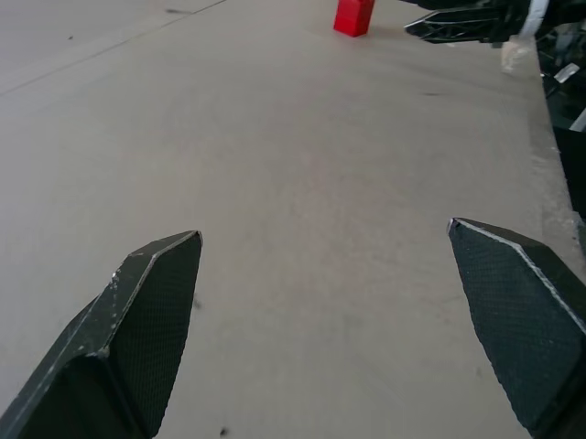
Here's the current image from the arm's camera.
[INFO] the surface at x=245, y=220 depth estimate: 196 mm.
[INFO] the surface at x=352, y=26 distance from lens: 411 mm.
[INFO] relative depth the surface at x=423, y=92 wrt the surface at x=144, y=266: 267 mm.
[INFO] the surface at x=510, y=102 depth estimate: 349 mm.
[INFO] distance camera to the surface at x=353, y=325: 159 mm.
[INFO] distance camera to the surface at x=409, y=114: 305 mm.
[INFO] straight-line distance the surface at x=245, y=220 to the surface at x=423, y=92: 239 mm.
